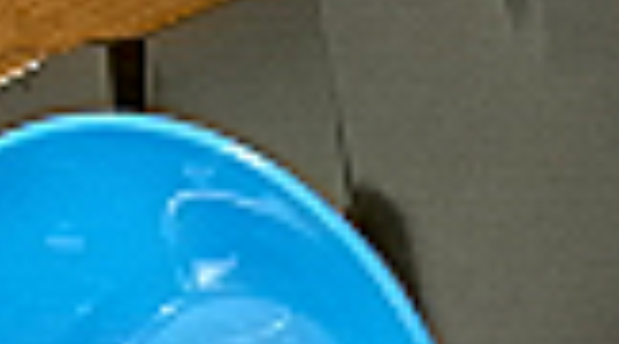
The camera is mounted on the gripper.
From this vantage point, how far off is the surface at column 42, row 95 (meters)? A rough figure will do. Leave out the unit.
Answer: 0.63
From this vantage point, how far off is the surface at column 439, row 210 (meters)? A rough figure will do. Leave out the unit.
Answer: 0.43
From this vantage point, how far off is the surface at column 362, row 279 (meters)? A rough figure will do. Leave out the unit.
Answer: 0.14
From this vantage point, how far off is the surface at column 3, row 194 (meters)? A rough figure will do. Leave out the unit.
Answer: 0.17
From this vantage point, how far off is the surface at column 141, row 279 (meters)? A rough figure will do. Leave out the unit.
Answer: 0.19
